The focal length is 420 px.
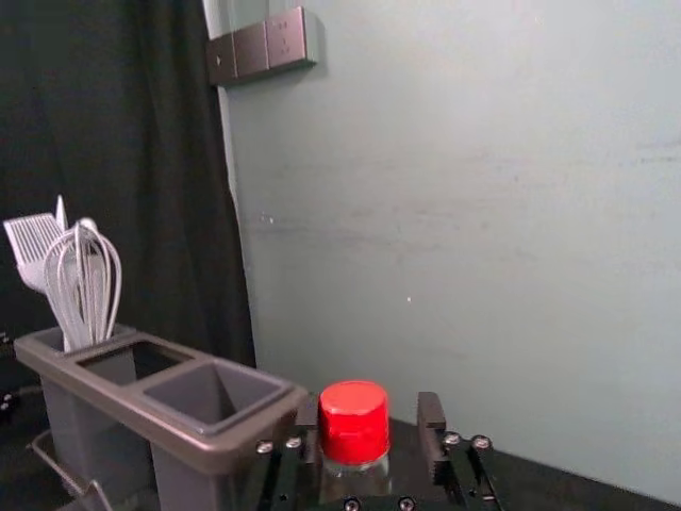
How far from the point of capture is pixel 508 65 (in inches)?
23.64

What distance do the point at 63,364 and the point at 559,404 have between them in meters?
0.68

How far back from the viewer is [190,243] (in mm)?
935

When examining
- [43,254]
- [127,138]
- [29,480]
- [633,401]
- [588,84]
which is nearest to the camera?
[43,254]

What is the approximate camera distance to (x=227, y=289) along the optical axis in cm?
95.3

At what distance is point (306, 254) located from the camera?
88.1 centimetres

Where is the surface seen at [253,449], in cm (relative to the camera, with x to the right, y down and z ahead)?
(-3.5, 8.0, 17.2)

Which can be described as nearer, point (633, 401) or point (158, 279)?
point (633, 401)

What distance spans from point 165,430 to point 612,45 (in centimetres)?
64.8

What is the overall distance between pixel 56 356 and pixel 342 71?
65.5 centimetres

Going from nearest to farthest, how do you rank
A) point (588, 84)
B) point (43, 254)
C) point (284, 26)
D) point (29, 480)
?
point (43, 254) → point (29, 480) → point (588, 84) → point (284, 26)

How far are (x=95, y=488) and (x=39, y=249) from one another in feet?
0.52

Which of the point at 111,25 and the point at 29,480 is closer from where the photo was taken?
the point at 29,480

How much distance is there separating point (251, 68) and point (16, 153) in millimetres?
446

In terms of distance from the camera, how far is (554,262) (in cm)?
61.9

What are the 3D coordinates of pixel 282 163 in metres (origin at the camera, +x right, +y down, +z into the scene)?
(-0.119, -0.194, 0.872)

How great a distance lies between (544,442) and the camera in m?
0.68

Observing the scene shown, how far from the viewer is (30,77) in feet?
2.37

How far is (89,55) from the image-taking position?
0.77 m

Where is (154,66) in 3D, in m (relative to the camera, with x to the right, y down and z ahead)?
(-0.376, -0.386, 0.845)

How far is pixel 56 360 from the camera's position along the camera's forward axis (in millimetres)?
256

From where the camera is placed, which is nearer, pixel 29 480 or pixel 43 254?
pixel 43 254

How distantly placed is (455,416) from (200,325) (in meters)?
0.59
